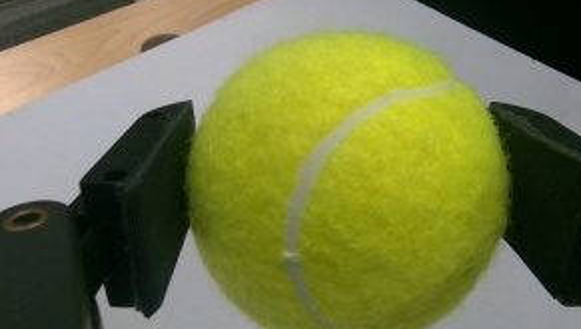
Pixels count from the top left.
Question: Is it the case that point (x=34, y=16) is closer to the camera than point (x=574, y=24)? Return JSON.
Answer: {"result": false}

Question: What's the z-distance of point (x=78, y=110) from the camera? (Unit: centimeters) Roughly is fine. Return JSON.
Answer: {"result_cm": 32}

Question: What's farther from the viewpoint: point (x=398, y=308) or point (x=216, y=302)? Return JSON.
Answer: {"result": "point (x=216, y=302)"}

Question: Find the distance between point (x=354, y=286) and the camera. (Unit: centimeters) Roughly is fine. Return JSON.
Answer: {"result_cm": 8}

Question: What depth would a depth sensor at the camera report for point (x=216, y=184)? (Unit: centimeters) Roughly is fine. Return JSON.
Answer: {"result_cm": 9}

